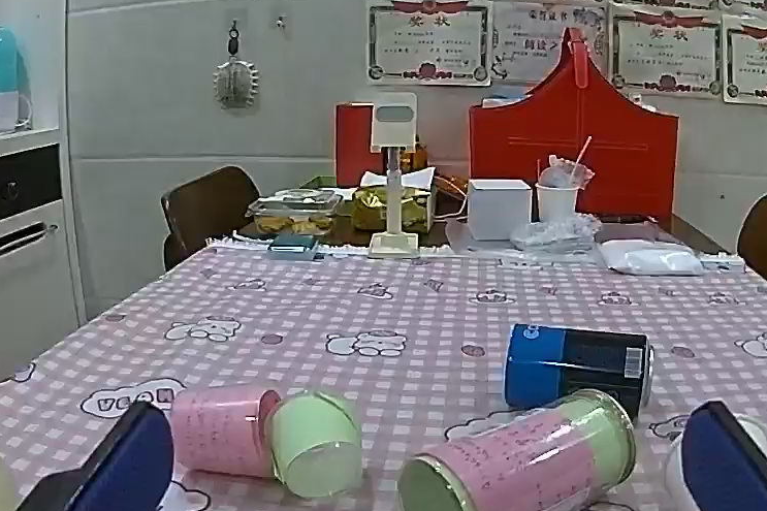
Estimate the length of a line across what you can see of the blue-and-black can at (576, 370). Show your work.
Physical size ≈ 11.0 cm
Edges: (506, 365), (649, 377)
Apparent size = sqrt((649 - 506)^2 + (377 - 365)^2) = 144 px
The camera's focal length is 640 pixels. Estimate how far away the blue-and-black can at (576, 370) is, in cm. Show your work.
Distance from the camera = focal length * physical size / apparent size = 640 * 11.0 / 144 = 48.9 cm
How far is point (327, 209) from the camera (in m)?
1.078
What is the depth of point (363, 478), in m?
0.404
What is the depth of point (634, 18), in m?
1.336
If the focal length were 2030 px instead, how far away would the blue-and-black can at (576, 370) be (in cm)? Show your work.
Distance from the camera = focal length * physical size / apparent size = 2030 * 11.0 / 144 = 155.1 cm
